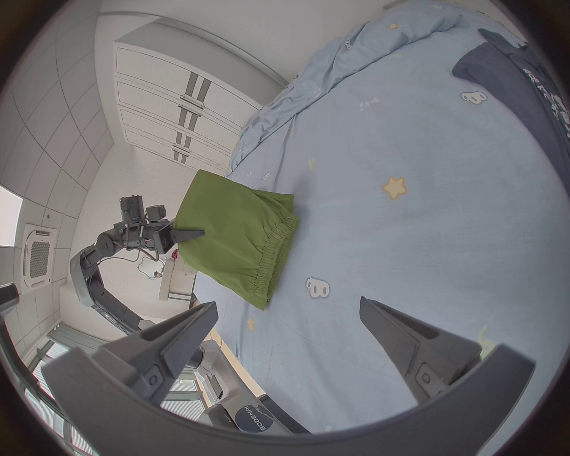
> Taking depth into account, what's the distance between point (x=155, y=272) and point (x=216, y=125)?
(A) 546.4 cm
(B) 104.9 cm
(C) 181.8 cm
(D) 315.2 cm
D
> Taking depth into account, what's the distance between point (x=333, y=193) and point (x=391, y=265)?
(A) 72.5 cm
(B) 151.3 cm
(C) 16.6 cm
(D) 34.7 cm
C
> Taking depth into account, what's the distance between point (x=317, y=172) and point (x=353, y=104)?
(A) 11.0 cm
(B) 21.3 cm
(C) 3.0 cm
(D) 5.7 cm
B
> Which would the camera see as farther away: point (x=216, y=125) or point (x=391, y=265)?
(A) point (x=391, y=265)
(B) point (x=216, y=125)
B
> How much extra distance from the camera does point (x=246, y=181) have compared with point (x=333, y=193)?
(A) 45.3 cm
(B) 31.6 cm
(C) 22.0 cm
A
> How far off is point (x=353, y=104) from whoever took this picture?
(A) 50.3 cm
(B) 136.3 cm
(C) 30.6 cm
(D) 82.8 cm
C
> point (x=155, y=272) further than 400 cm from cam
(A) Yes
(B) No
B
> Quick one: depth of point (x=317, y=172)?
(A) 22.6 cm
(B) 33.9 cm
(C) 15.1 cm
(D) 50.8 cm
B
